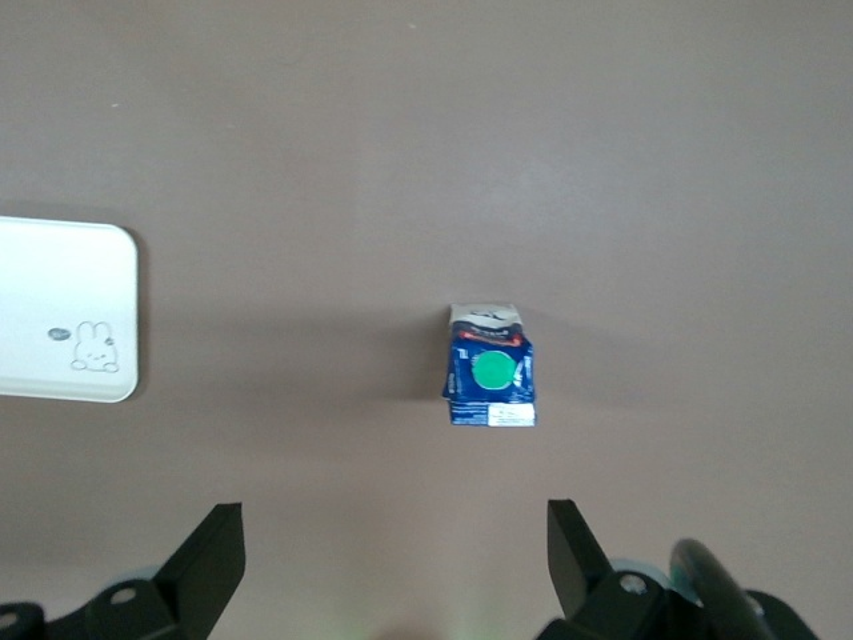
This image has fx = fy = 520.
how much to nudge the hand left or right for the blue milk carton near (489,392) Answer: 6.3 cm to the right.
Tell me whether the jaws would still fall short of the blue milk carton once pushed 60 cm along their axis. Answer: No.
